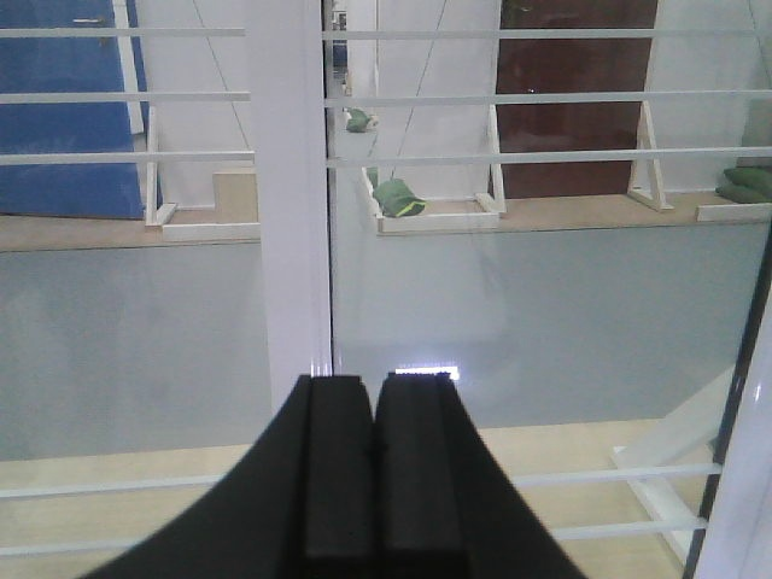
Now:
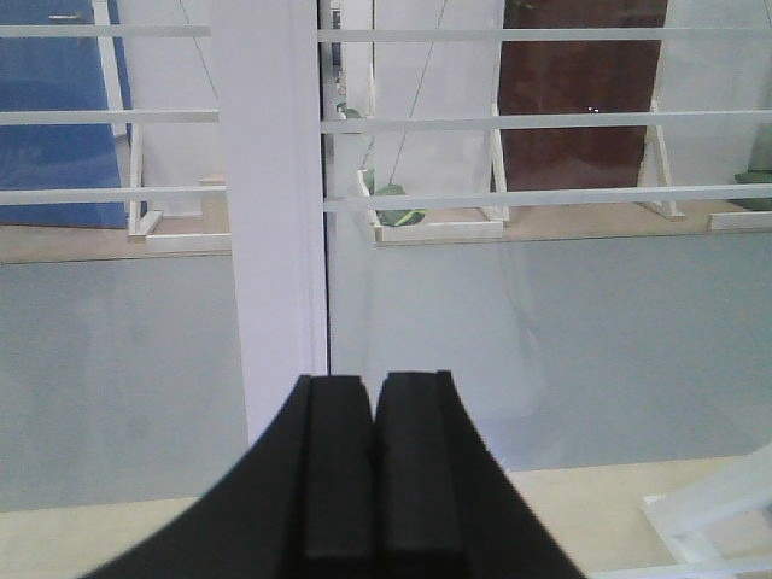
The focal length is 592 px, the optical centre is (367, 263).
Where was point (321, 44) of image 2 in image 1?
[325, 41]
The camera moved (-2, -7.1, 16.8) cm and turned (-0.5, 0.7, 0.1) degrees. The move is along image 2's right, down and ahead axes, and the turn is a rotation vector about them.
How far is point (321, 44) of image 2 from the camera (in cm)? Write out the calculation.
Match in image 1: (325, 41)
Lens distortion: small
Corrected for the turn = (325, 41) rotated by (0.5, -0.7, -0.1) degrees = (317, 35)
Shift in y = 35 - 44 = -9 px, too small to triangulate
Depth by eye ≈ 45.0 cm
